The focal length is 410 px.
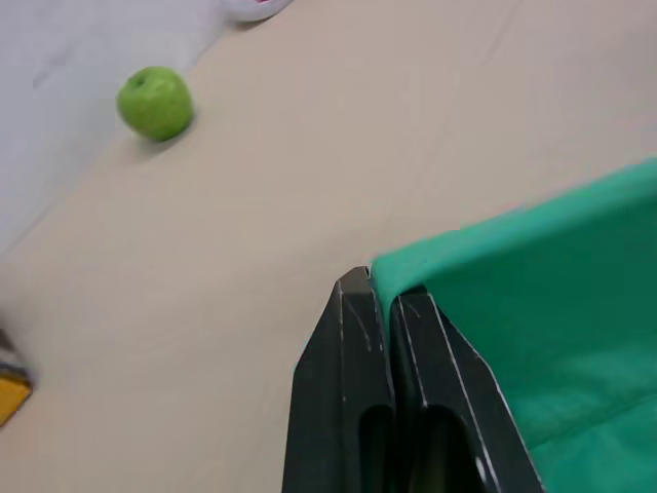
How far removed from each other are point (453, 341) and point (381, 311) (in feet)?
0.043

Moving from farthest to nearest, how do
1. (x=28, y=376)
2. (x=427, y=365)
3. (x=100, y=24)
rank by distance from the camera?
(x=100, y=24) > (x=28, y=376) > (x=427, y=365)

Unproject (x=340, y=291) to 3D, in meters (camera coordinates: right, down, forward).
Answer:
(0.002, 0.008, 0.074)

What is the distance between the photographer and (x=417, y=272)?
0.080 m

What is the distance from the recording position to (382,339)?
0.065 m

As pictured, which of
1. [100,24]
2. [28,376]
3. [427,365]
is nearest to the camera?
[427,365]

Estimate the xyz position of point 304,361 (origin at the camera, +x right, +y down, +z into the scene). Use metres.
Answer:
(-0.004, 0.018, 0.064)

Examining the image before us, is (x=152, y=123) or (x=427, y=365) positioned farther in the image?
(x=152, y=123)

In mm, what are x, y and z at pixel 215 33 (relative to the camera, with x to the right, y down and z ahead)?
(-152, -286, 540)

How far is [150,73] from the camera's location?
0.408 metres

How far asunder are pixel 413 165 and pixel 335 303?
0.778 ft

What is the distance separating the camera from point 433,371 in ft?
0.201

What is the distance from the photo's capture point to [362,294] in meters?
0.073

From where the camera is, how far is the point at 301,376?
0.203 ft

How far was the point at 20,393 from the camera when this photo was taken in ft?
0.971

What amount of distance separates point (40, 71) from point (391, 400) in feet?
1.677

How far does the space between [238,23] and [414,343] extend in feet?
2.062

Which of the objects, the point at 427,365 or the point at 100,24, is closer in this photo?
the point at 427,365

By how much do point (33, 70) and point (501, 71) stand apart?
0.453 metres

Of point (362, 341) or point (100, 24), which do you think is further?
point (100, 24)

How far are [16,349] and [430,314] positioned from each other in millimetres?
391

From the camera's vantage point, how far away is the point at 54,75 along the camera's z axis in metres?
0.422

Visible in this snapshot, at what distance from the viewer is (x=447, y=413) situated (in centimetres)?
5.8
